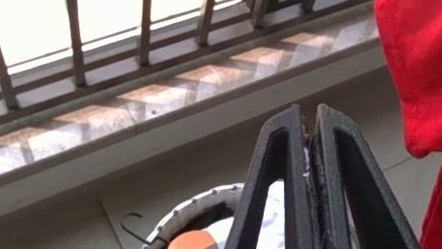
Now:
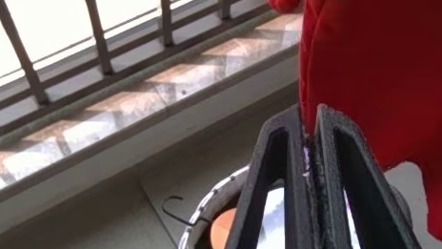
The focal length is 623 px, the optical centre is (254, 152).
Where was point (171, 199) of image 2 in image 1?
[131, 216]
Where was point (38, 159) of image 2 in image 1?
[0, 163]
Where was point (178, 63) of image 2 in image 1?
[151, 83]
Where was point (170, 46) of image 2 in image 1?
[145, 65]
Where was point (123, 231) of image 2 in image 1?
[77, 244]
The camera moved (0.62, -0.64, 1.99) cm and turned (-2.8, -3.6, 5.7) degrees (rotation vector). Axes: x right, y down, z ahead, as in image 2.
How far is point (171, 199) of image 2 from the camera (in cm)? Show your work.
Same point in image 1: (131, 216)
Lens distortion: small
With the camera's turn undone = (131, 216) rotated by (2.8, 3.6, -5.7) degrees = (177, 195)
Disparity in x = 177 - 171 = 6 px, too small to triangulate
Depth by eye: about 145.0 cm
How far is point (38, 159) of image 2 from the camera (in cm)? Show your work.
Same point in image 1: (0, 163)
Lens distortion: small
With the camera's turn undone = (0, 163) rotated by (2.8, 3.6, -5.7) degrees = (45, 155)
Disparity in x = 45 - 38 = 7 px, too small to triangulate
Depth by eye: about 121.8 cm
